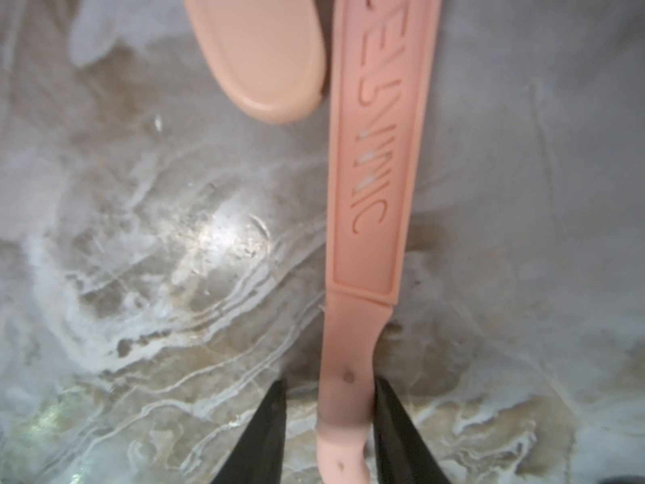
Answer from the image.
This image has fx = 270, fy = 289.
[request] Is the separation between point (522,297) and the camera under 4 centimeters?
[reply] nope
[request] Length of the straight line joining point (119,103) and point (499,121)?
[reply] 8.7 centimeters
[request] distance camera point (119,103)
[reply] 6.5 centimeters
[request] From where the camera is, is point (558,439) the more distant one compared to point (499,121)?
[reply] yep
[request] What distance separates point (489,238) from the camera?
[reply] 7.0 centimeters
[request] I'm checking: point (381,353) further than 4 centimeters from the camera?
[reply] yep
[request] Not the pixel distance, the real one: how far is point (558,439) from point (489,238)?
[reply] 8.6 centimeters
[request] Along the viewing direction, how far away is point (523,408)?
[reply] 9.3 centimeters
